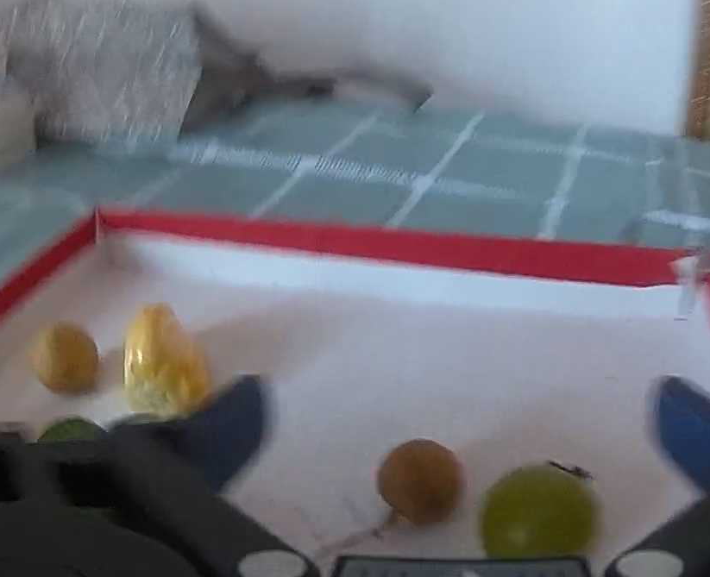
Which has the larger depth value, the small brown fruit at [418, 479] or the red tray at [343, 241]?
red tray
Which has the larger depth value, point [518, 132] or point [222, 319]?
point [518, 132]
Which has the larger depth value, point [678, 215] or point [168, 147]?
point [168, 147]
Which has the larger depth value, point [631, 308] or point [191, 510]?
point [631, 308]
Estimate how far from the lens point [36, 272] is. [centimetres] Number only.
30.1
